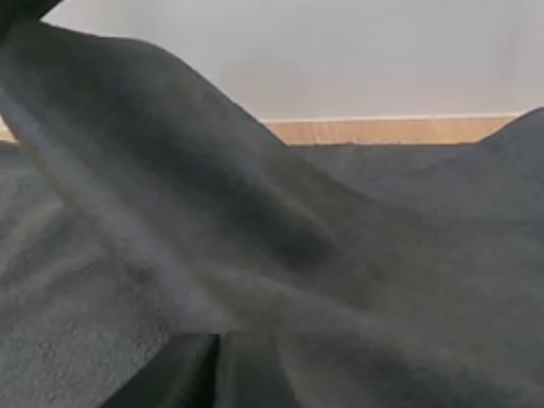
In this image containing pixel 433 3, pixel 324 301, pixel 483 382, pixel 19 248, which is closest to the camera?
pixel 483 382

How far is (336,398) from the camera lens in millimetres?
297

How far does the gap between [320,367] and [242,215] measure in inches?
3.24

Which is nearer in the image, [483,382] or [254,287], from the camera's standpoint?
[483,382]

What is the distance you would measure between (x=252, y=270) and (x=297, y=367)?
0.058 meters

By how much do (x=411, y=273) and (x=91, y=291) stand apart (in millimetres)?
142

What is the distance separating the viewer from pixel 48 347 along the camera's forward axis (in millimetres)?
337

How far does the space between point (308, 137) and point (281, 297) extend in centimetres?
16.4

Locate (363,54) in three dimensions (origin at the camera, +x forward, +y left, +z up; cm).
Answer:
(47.0, -5.4, 8.8)

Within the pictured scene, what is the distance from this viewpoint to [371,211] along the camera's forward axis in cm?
40.2

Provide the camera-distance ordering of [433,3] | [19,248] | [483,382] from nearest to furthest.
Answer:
[483,382], [19,248], [433,3]

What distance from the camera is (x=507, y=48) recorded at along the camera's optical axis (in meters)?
0.463

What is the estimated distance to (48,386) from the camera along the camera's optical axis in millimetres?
318

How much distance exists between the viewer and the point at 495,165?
0.424 meters

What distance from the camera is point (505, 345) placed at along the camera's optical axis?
31.6cm

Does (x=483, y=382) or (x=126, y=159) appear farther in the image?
(x=126, y=159)

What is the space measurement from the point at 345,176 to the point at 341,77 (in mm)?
78

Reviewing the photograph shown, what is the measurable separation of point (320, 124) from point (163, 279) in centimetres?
18.7

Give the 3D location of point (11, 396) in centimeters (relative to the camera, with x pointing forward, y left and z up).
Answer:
(31.5, 9.9, -7.3)

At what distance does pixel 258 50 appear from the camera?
1.553 ft

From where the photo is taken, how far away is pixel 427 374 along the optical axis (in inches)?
11.81

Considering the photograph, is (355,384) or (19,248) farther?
(19,248)

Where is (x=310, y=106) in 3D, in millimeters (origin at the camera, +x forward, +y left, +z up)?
(492, -24, 60)
